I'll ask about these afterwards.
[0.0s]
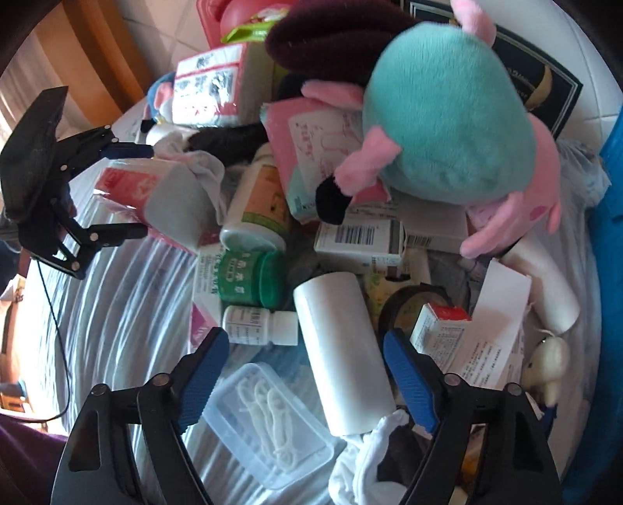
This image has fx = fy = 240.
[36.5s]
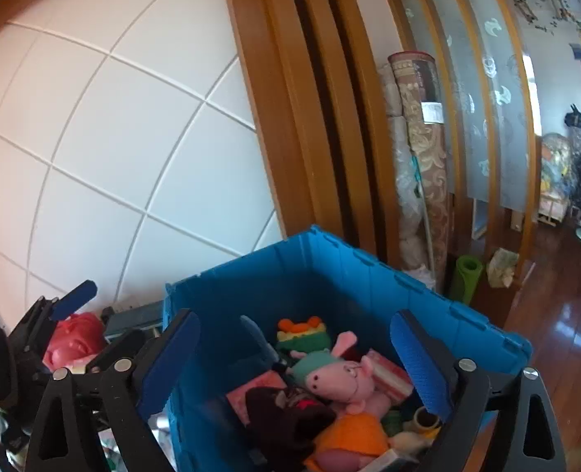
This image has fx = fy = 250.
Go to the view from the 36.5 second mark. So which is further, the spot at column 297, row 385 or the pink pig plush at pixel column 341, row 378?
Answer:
the spot at column 297, row 385
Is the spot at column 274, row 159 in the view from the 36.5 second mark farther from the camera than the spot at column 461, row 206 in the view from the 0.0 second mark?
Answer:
yes
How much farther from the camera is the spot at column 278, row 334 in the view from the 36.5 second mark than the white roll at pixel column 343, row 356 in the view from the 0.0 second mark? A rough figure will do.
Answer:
488 mm
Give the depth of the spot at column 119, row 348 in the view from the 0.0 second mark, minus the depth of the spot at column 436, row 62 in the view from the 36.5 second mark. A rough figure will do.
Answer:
-690 mm
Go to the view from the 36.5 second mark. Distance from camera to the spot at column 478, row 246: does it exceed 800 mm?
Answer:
yes
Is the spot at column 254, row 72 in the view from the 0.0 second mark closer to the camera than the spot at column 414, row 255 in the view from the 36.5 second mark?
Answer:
yes
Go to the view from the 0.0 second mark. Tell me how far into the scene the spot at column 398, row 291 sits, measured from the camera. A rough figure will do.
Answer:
148 mm
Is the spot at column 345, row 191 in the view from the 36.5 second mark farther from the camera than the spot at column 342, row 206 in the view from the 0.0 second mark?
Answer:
yes
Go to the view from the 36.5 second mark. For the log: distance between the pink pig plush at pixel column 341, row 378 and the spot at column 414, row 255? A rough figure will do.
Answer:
910 mm
